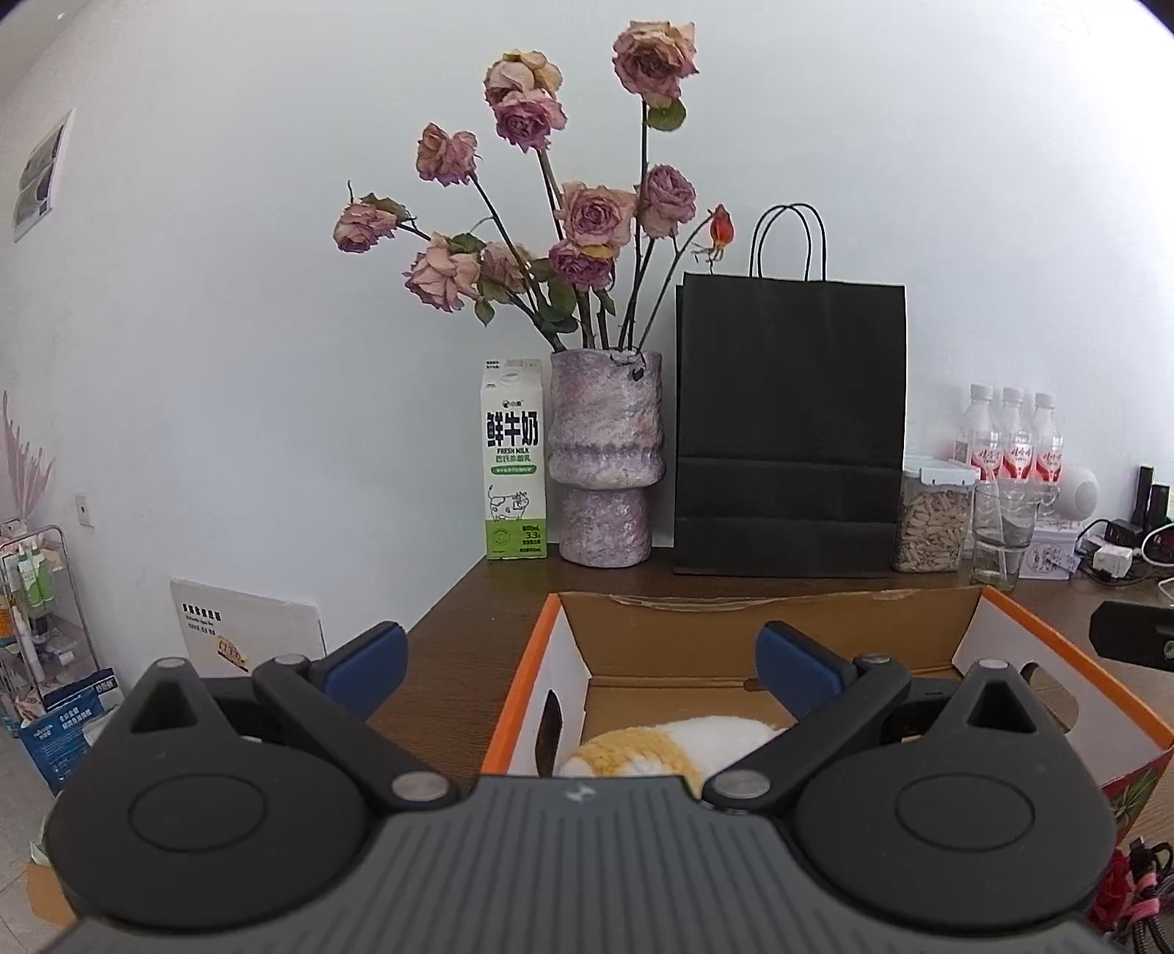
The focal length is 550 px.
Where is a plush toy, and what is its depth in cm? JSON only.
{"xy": [695, 750], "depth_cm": 23.1}
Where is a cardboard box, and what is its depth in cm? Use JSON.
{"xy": [605, 664], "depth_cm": 37.7}
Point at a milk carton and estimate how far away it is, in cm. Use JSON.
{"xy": [511, 439], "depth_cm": 63.6}
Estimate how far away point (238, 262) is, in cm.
75.8
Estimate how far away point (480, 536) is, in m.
0.78
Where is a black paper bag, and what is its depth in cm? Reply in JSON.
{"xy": [789, 372], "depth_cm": 56.0}
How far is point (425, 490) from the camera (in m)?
0.78
